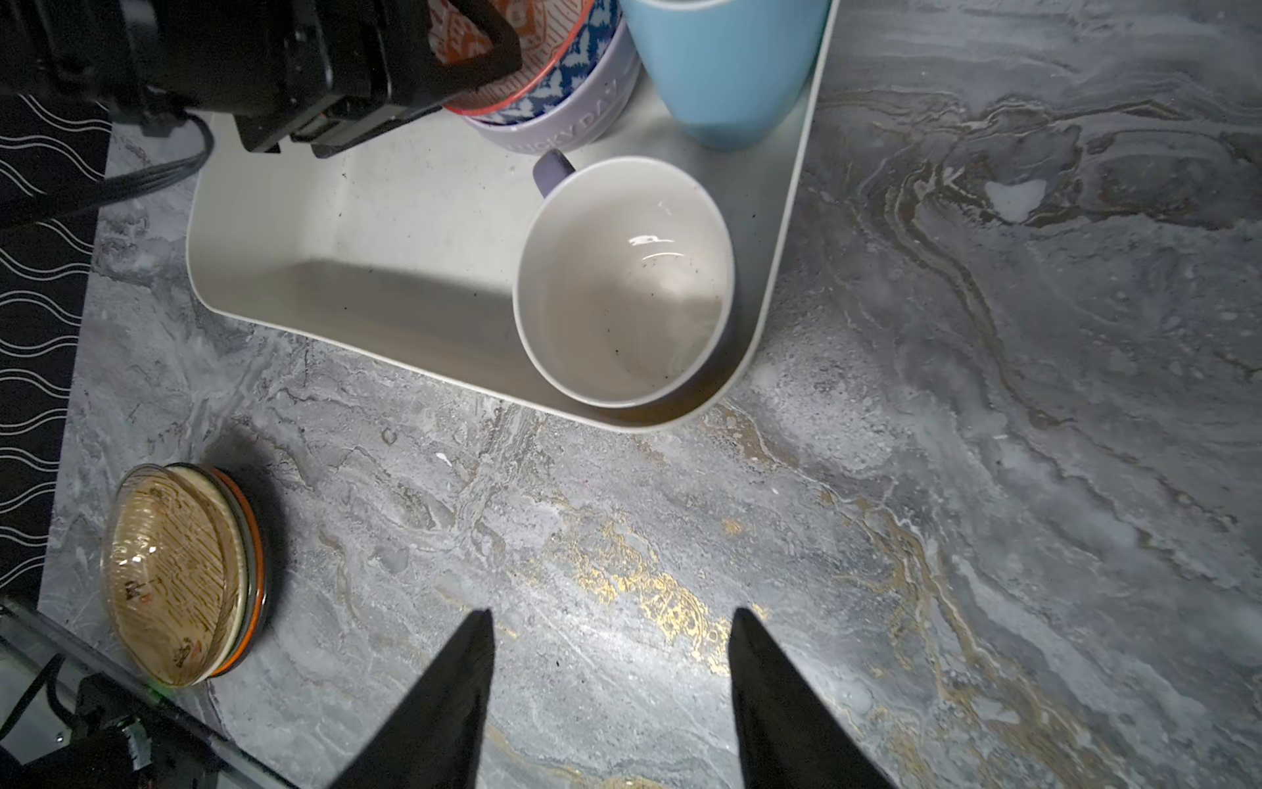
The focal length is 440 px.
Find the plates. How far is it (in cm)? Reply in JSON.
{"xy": [178, 574], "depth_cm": 34.8}
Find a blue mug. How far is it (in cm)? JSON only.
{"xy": [724, 68], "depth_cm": 16.6}
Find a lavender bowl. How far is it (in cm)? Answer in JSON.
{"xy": [567, 116], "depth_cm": 21.2}
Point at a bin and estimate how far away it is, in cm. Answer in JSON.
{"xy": [382, 219], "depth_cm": 32.9}
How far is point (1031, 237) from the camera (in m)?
0.191
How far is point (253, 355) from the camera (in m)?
0.376
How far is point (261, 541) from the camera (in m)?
0.329
